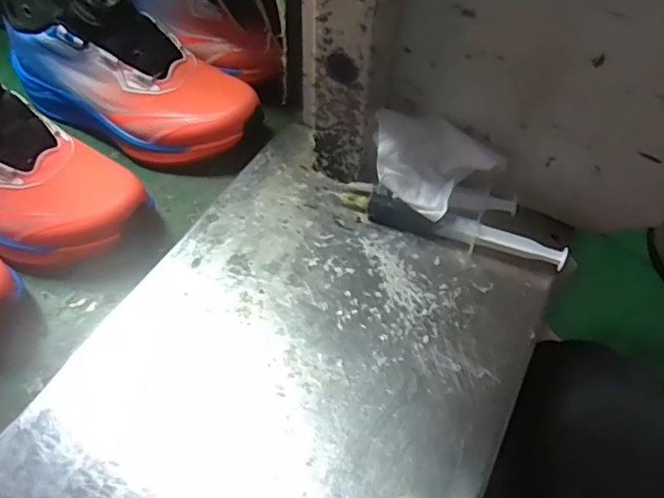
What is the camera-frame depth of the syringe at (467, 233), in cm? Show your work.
Edge pixels: (338, 195), (569, 258)
Physical span parallel to the image plane ≈ 16.3 cm
Span in pixels = sqrt((569 - 338)^2 + (258 - 195)^2) = 239 px
Focal length ≈ 550 px
Distance from the camera = focal length * physical span / span in pixels = 550 * 16.3 / 239 = 37.5 cm
